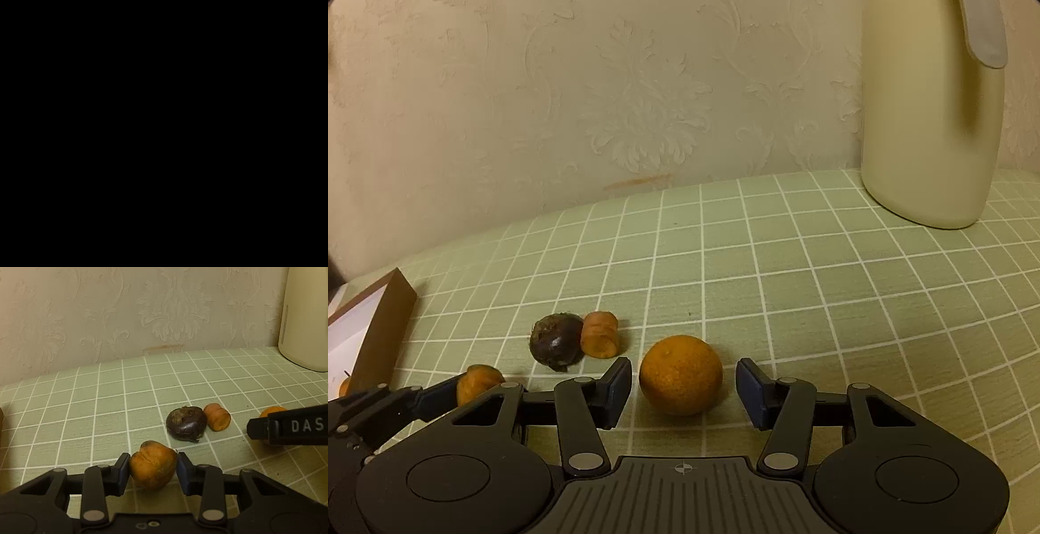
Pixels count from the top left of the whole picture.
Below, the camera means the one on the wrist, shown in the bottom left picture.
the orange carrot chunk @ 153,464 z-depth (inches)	5.1
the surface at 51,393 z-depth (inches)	10.5
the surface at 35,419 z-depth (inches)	8.8
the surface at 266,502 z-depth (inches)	2.4
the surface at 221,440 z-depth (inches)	7.4
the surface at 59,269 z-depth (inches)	9.7
